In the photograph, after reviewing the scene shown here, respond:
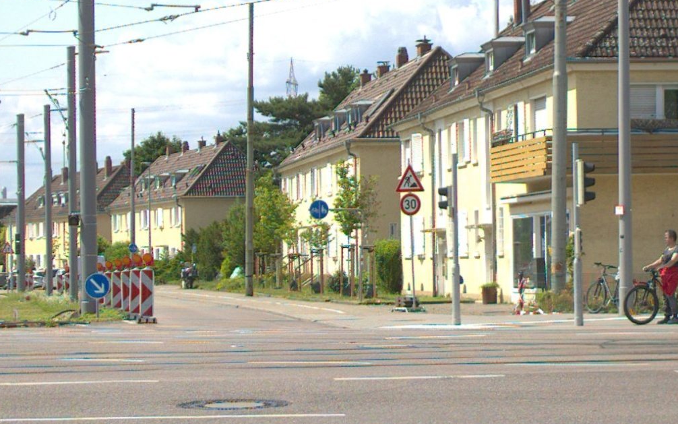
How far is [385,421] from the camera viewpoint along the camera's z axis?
52.6 ft

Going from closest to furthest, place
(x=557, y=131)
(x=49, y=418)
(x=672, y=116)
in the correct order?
(x=49, y=418) < (x=672, y=116) < (x=557, y=131)

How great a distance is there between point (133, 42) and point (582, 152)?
1188cm

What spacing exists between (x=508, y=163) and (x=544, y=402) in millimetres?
53630

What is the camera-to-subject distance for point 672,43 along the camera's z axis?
59.6 m

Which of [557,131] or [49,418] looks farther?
[557,131]

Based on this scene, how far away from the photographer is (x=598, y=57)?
58.8 m

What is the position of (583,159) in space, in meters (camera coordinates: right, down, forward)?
(5.73, -1.22, 54.08)

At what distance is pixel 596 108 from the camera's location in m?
59.2

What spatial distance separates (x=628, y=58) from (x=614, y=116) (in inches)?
60.2

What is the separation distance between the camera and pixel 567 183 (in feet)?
206

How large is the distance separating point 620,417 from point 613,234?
142 feet

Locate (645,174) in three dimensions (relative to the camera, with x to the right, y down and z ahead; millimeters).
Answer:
(6573, -804, 49472)

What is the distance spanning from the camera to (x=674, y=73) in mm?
59440

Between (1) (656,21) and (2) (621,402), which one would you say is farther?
(1) (656,21)

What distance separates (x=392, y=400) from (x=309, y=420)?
1720 millimetres

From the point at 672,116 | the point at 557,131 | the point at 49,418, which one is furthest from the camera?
the point at 557,131

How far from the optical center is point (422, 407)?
56.4 feet

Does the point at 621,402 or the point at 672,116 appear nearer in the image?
the point at 621,402

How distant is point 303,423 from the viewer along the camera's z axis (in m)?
15.8

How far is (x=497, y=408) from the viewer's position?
1690cm

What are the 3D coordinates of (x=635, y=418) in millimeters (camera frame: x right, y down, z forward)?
(2071, 1427, 16094)

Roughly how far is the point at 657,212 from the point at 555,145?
10.2 feet
